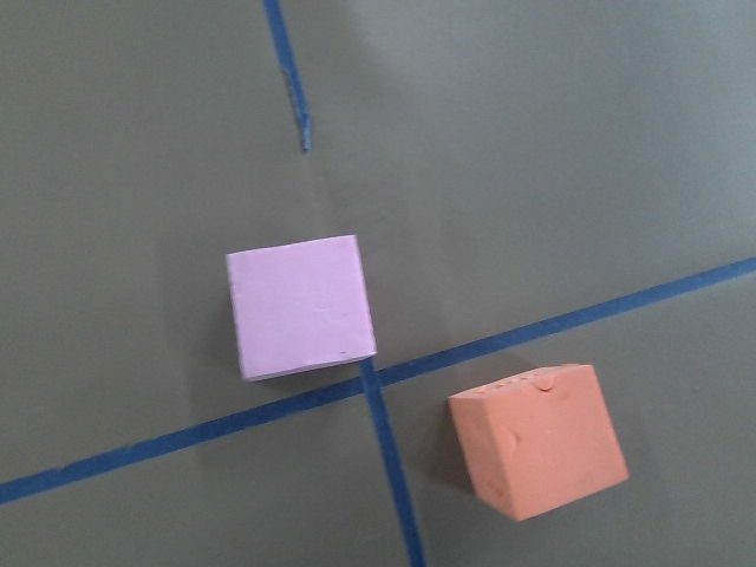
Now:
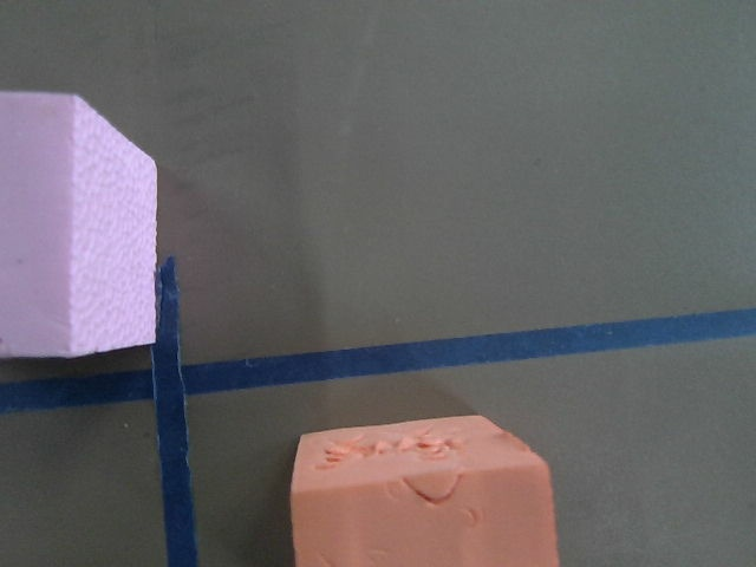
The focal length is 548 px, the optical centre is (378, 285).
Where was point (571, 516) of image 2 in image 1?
hidden
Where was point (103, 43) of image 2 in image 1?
[196, 210]
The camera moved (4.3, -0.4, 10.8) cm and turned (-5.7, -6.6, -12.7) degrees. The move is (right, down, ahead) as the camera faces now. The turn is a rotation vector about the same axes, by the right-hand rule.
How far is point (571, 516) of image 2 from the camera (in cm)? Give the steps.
Match in image 1: hidden, so can't triangulate
Depth by eye ~ 18.6 cm
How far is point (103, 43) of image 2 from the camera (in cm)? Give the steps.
Match in image 1: (196, 210)
Lens distortion: small
Without the rotation = (196, 210) rotated by (5.7, 6.6, 12.7) degrees = (287, 126)
Disparity in x = 287 - 103 = 184 px
Pixels from centre = 287 - 378 = -91 px
Depth = (focal length * move right - pixels from centre * move ahead) / disparity = (548 * 4.3 - (-91) * 10.8) / 184 = (2356.4 - (-982.8)) / 184 = 3339.2 / 184 = 18.1 cm
